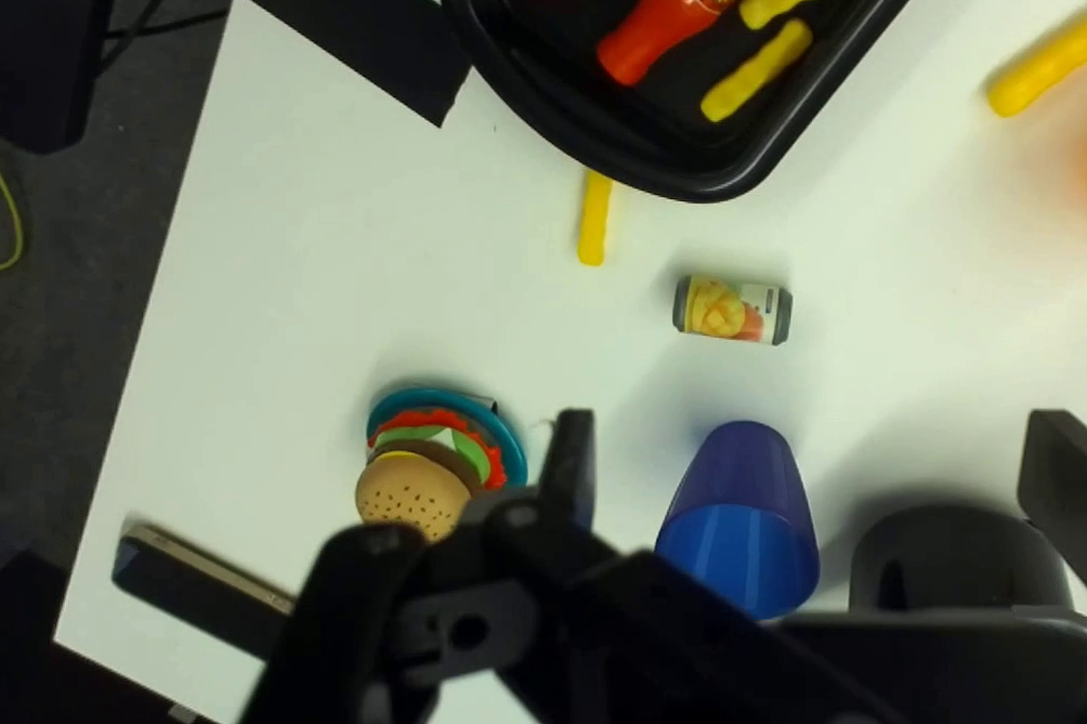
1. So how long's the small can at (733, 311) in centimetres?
5.3
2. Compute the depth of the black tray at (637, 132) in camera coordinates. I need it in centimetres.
33.4
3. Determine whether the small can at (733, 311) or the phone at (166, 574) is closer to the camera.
small can
